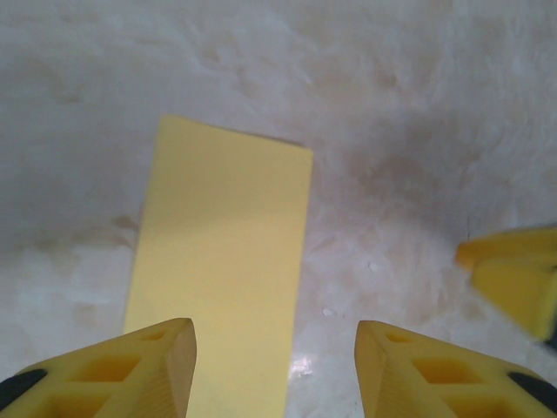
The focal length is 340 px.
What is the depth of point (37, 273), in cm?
16.5
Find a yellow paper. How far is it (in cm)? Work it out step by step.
Location: (219, 252)
Endpoints: (134, 261), (298, 280)
Size in the image = sqrt((298 - 134)^2 + (280 - 261)^2) = 165 px
Physical size: about 10.2 cm
Depth = focal length * physical size / size in the image = 340 * 10.2 / 165 = 21.0 cm
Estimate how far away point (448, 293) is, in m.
0.289
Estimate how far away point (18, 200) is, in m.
0.164
